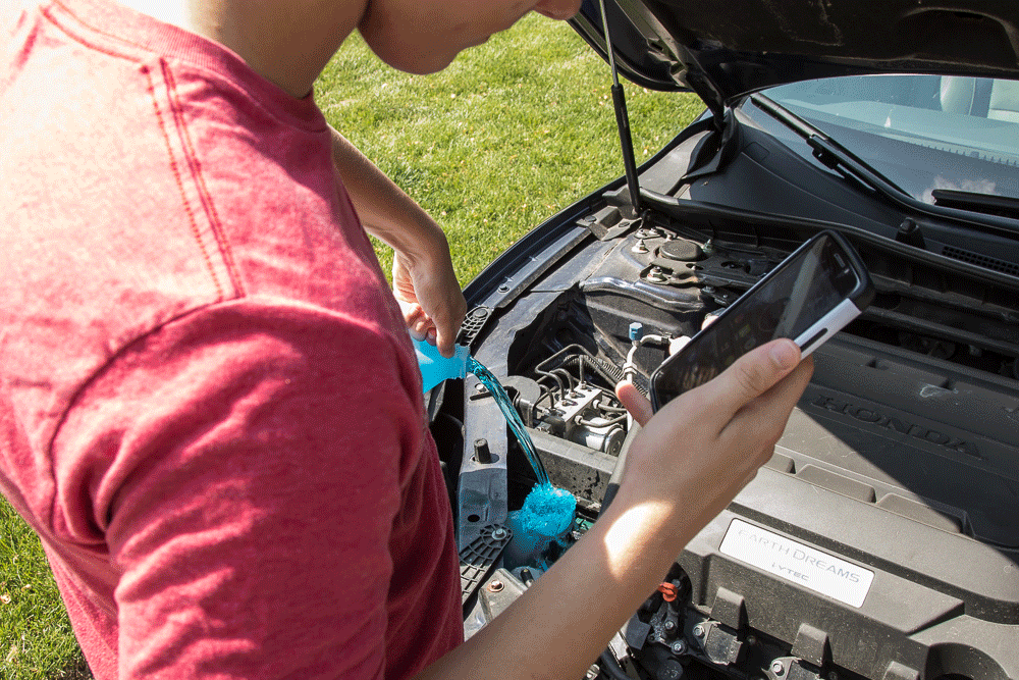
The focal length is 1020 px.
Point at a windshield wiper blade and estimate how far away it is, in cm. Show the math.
Location: (832, 151)
Edges: (750, 96), (907, 200)
Apparent size = √((907 - 750)² + (200 - 96)²) = 188 px
Actual size ≈ 32.0 cm
Distance = focal length × actual size / apparent size = 1020 × 32.0 / 188 = 173.6 cm
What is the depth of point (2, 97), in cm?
71.7
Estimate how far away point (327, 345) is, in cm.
69.4
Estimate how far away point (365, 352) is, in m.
0.71
